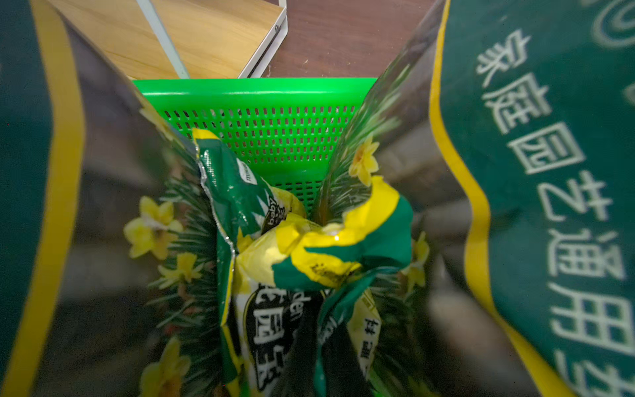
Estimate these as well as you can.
**How far is the spot at pixel (446, 116) from where the picture was taken?
(A) 10.8 cm (B) 29.3 cm (C) 17.8 cm (D) 6.6 cm**
(D)

**Looking at this photo, what's the depth of the spot at pixel (283, 114)?
(A) 40.9 cm (B) 19.4 cm (C) 86.5 cm**
(B)

**If I'm looking through this camera, how far away is the spot at pixel (117, 127)?
(A) 6.4 cm (B) 23.0 cm (C) 12.1 cm (D) 3.4 cm**
(A)

